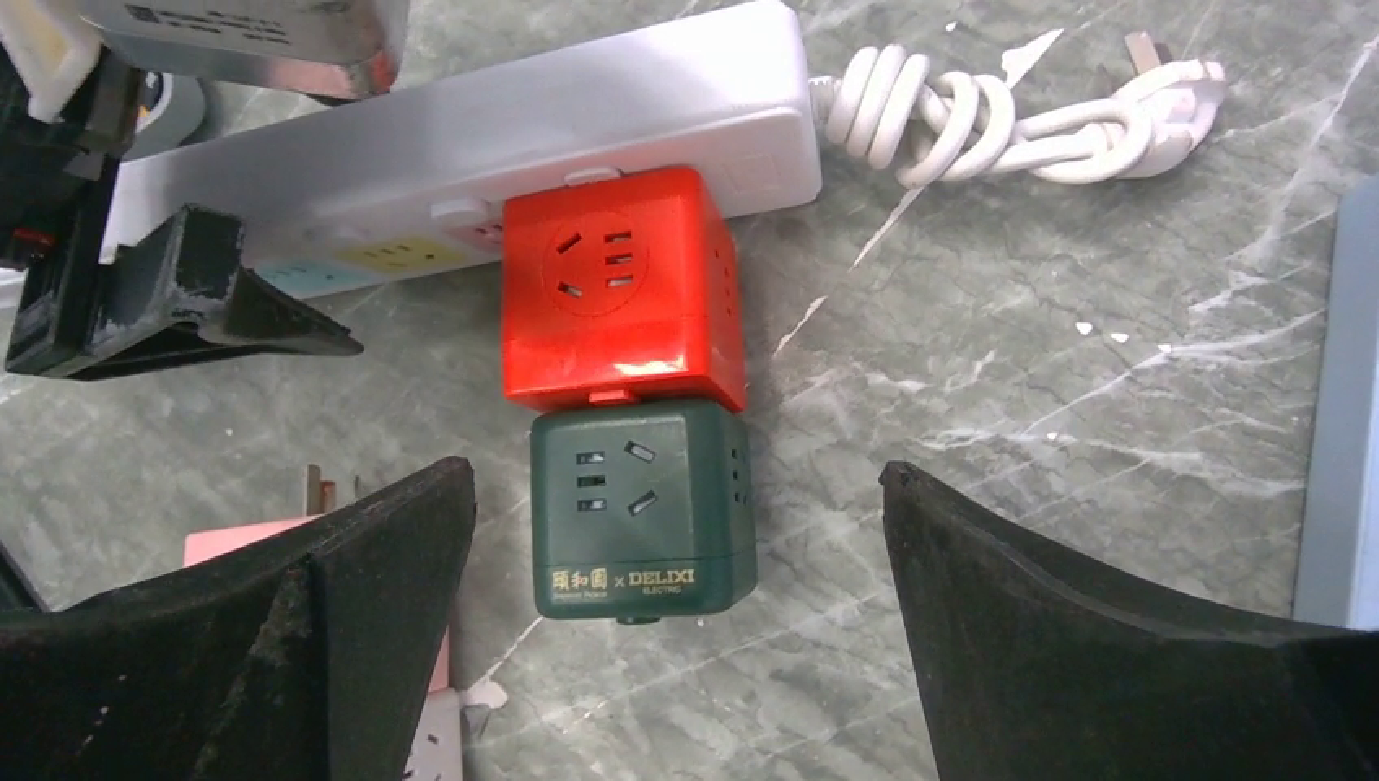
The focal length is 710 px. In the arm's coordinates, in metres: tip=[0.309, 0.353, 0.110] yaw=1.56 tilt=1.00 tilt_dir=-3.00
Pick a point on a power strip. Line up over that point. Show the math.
Power strip: pixel (366, 187)
Where the gripper would land: (716, 474)
Gap right in the image: about -0.092 m
Gap up in the image: about 0.079 m
Image right, in the arm's axes = (cos(yaw), sin(yaw)) = (cos(1.56), sin(1.56)) = (0.011, 1.000)
Image up, in the arm's axes = (-sin(yaw), cos(yaw)) = (-1.000, 0.011)
Move = gap right * image right + gap up * image up = -0.092 * (0.011, 1.000) + 0.079 * (-1.000, 0.011) = (-0.080, -0.091) m
Goal = tip + move = (0.309, 0.353) + (-0.080, -0.091) = (0.229, 0.262) m
Distance to move = sqrt((-0.080)^2 + (-0.091)^2) = 0.121 m
Lined up already (within 0.02 m)? 0.121 >= 0.02, so no
